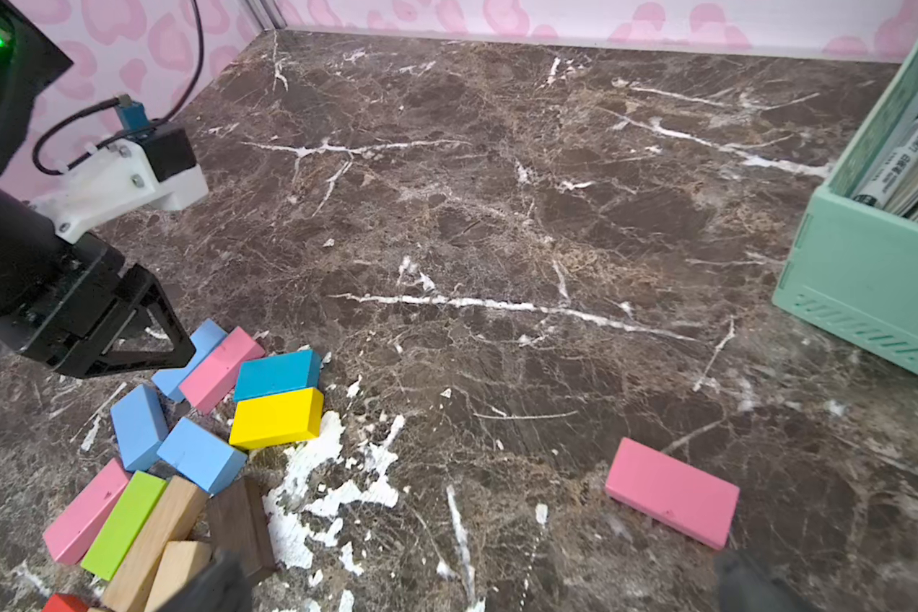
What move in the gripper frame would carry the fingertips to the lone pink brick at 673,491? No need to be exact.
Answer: Using the gripper's own axes, the move from the fingertips to the lone pink brick at 673,491 is 10 centimetres to the right, 10 centimetres down and 12 centimetres forward.
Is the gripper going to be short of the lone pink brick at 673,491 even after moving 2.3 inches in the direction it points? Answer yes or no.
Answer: yes
